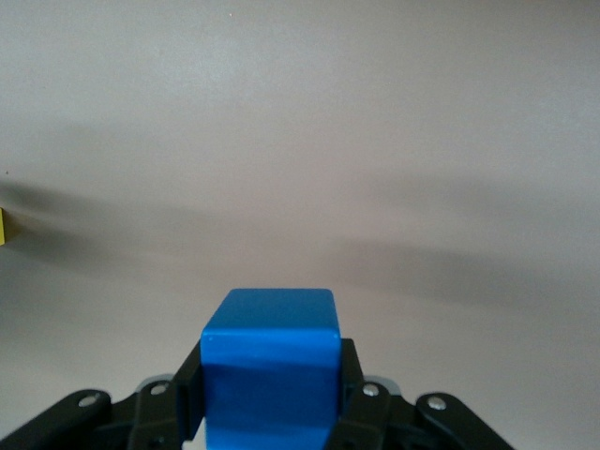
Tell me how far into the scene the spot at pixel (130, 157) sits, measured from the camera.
0.41m or so.
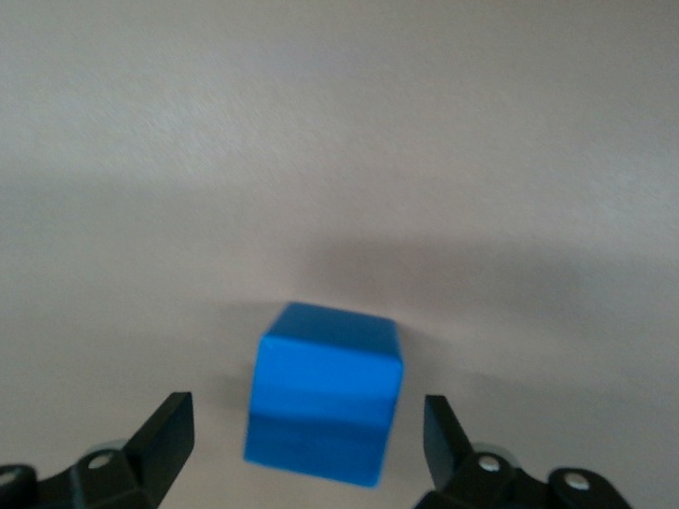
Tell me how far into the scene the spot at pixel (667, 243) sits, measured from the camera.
0.17m or so.
